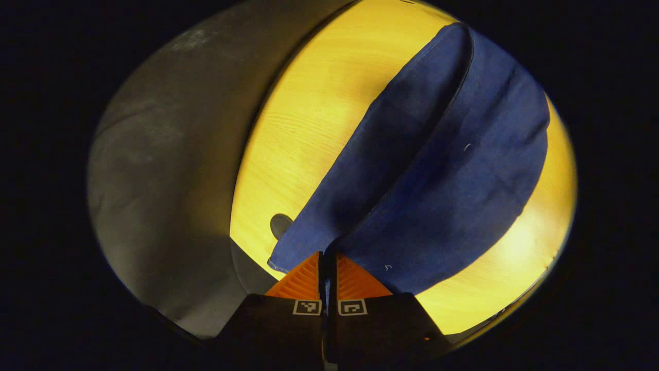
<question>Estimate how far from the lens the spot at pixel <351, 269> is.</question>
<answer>10.2 centimetres.</answer>
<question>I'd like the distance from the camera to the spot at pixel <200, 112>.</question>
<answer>10.5 centimetres.</answer>
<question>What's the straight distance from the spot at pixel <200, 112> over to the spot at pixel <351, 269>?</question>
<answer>20.4 centimetres.</answer>
